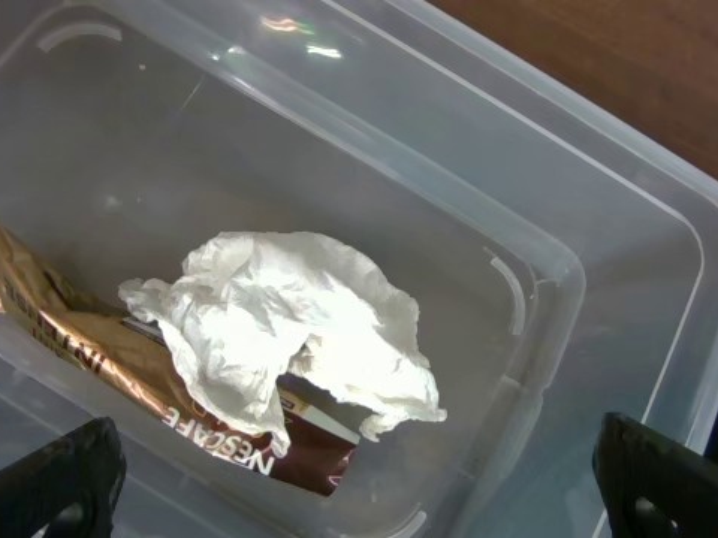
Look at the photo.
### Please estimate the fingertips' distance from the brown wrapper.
About 17 centimeters.

